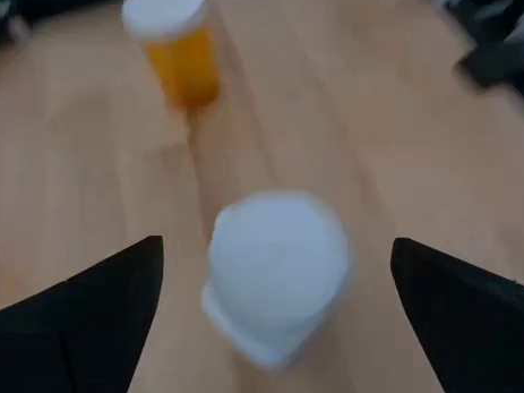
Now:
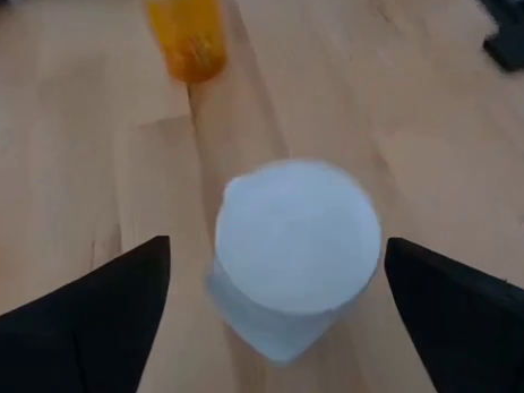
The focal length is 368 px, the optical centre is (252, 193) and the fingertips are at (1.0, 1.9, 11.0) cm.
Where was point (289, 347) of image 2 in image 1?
[276, 352]
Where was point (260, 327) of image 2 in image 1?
[253, 334]
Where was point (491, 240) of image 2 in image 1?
[468, 251]
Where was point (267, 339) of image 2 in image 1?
[258, 345]
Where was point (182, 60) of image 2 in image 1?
[179, 93]
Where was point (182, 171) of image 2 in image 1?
[182, 194]
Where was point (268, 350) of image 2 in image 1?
[259, 356]
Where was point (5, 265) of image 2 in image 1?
[22, 288]
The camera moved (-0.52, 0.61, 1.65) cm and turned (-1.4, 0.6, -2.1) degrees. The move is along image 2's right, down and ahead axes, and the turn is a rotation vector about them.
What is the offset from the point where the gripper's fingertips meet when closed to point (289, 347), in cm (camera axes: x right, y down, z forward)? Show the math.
Match in image 1: (276, 352)
Lens distortion: small
Corrected for the turn = (276, 352) rotated by (1.4, -0.6, 2.1) degrees = (266, 342)
Parallax in x = 266 - 289 = -23 px
Pixels from centre = 266 - 252 = 14 px
Depth = (focal length * move right - pixels from centre * move ahead) / parallax = (368 * (-0.52) - 14 * 1.65) / (-23) = (-191.36 - 23.1) / (-23) = -214.46 / (-23) = 9.3 cm
Right of the camera = (x - centre x) * depth / focal length = (289 - 252) * 9.3 / 368 = 0.9 cm
Down from the camera = (y - centre y) * depth / focal length = (347 - 193) * 9.3 / 368 = 3.9 cm
Offset = (right, down, depth) - fingertips = (0.9, 3.9, 9.3) - (1.0, 1.9, 11.0) = (-0.1, 2.0, -1.7) cm
Between the fingers? maybe
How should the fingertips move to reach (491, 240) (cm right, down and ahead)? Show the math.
Match in image 1: (468, 251)
Lens distortion: small
Corrected for the turn = (468, 251) rotated by (1.4, -0.6, 2.1) degrees = (460, 249)
Parallax in x = 460 - 491 = -31 px
Pixels from centre = 460 - 252 = 208 px
Depth = (focal length * move right - pixels from centre * move ahead) / parallax = (368 * (-0.52) - 208 * 1.65) / (-31) = (-191.36 - 343.2) / (-31) = -534.56 / (-31) = 17.2 cm
Right of the camera = (x - centre x) * depth / focal length = (491 - 252) * 17.2 / 368 = 11.2 cm
Down from the camera = (y - centre y) * depth / focal length = (240 - 193) * 17.2 / 368 = 2.2 cm
Offset = (right, down, depth) - fingertips = (11.2, 2.2, 17.2) - (1.0, 1.9, 11.0) = (10.2, 0.3, 6.2) cm
Between the fingers? no
